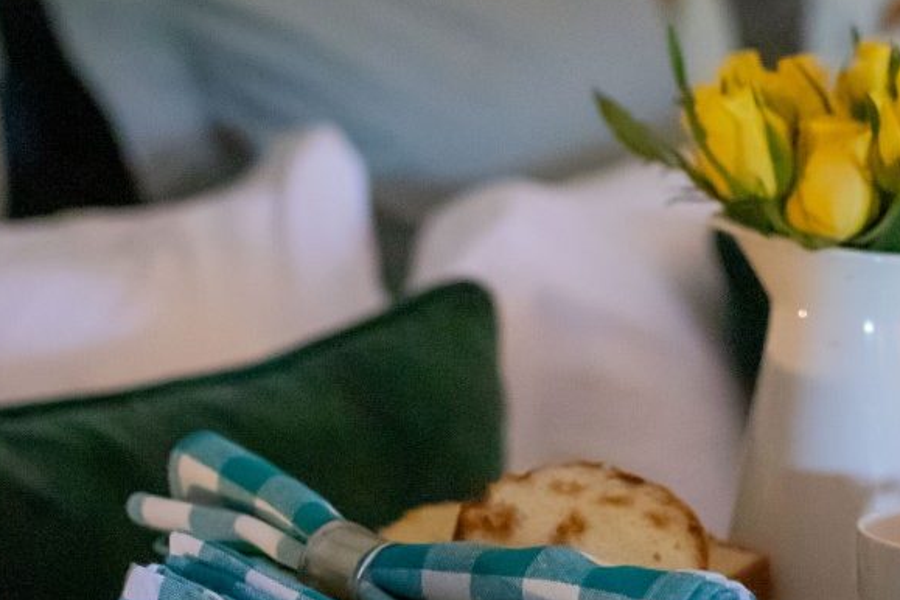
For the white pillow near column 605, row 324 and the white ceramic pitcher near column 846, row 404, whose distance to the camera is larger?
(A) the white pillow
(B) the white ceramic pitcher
(A) the white pillow
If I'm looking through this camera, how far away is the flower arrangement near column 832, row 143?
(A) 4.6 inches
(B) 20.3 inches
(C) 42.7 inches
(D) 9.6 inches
(C) 42.7 inches
